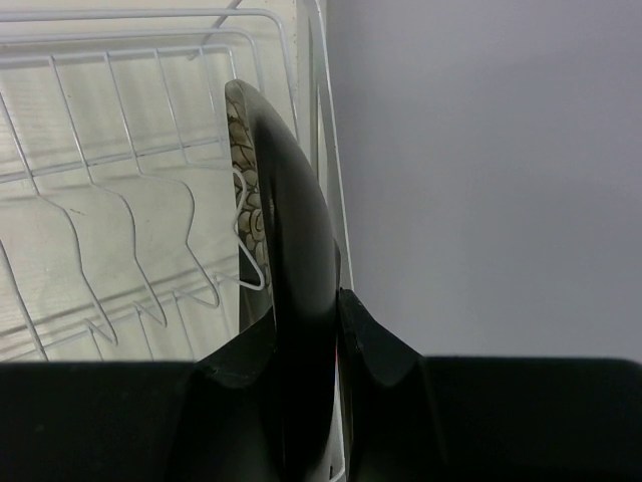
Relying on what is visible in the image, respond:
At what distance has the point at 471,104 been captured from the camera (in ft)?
0.922

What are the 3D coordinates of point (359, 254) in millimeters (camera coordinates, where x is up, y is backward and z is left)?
(-16, -412, -44)

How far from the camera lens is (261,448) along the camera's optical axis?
0.062 m

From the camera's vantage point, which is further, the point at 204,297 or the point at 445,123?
the point at 204,297

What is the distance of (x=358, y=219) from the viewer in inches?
15.85

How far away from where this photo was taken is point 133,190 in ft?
0.930

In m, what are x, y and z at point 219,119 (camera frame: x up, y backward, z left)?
(0.092, -0.305, 0.076)

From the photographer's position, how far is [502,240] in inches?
11.01

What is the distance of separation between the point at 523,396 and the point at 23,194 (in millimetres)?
301

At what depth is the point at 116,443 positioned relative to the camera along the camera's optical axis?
3.0 cm

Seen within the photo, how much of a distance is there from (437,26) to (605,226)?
182 millimetres

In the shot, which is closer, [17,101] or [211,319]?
[17,101]

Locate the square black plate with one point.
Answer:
(286,231)

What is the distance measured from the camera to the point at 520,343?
281 mm

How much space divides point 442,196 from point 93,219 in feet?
0.855

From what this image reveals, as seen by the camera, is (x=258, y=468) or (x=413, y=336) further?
(x=413, y=336)

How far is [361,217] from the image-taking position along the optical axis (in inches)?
15.72

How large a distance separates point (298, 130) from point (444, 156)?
0.125 m
